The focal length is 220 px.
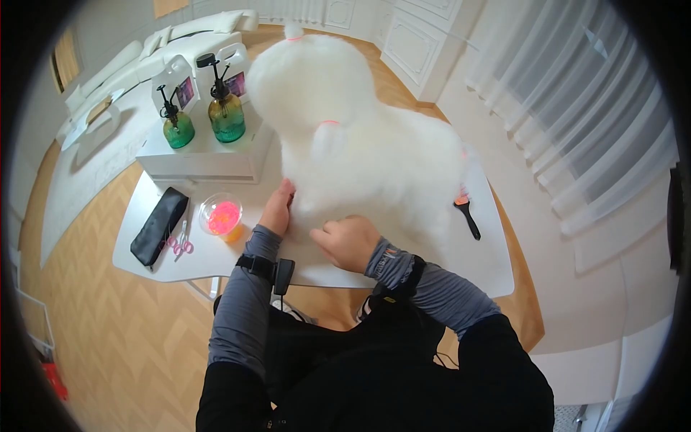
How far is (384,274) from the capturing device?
1.163ft

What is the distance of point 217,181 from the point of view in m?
0.505

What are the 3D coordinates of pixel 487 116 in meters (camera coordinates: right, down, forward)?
(1.223, -0.904, 1.514)

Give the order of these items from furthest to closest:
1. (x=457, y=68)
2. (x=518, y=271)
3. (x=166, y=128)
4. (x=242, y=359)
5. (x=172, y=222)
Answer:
(x=457, y=68), (x=518, y=271), (x=172, y=222), (x=166, y=128), (x=242, y=359)

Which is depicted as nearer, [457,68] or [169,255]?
[169,255]

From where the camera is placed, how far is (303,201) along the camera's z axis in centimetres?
38.5

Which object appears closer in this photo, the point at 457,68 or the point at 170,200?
the point at 170,200

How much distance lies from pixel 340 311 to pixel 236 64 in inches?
45.40

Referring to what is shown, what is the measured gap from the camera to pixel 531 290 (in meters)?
1.281

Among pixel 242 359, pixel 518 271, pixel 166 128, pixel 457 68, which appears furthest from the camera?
pixel 457 68

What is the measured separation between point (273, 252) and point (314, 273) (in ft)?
0.325

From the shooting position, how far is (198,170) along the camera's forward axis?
0.446 m

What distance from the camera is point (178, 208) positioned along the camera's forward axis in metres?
0.433

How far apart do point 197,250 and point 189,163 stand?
0.209 meters

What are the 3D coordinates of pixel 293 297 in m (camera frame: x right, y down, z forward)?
(-0.296, 0.424, 1.133)

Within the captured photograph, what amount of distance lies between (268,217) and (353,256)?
0.174m

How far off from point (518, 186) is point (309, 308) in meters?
1.776

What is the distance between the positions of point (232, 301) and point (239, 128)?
0.356 meters

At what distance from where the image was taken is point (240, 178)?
50.5cm

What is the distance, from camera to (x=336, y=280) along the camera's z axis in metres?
0.454

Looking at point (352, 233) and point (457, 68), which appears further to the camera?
point (457, 68)

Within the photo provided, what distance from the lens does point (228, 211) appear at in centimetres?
40.8

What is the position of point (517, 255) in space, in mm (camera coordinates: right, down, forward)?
(1387, 299, 1410)
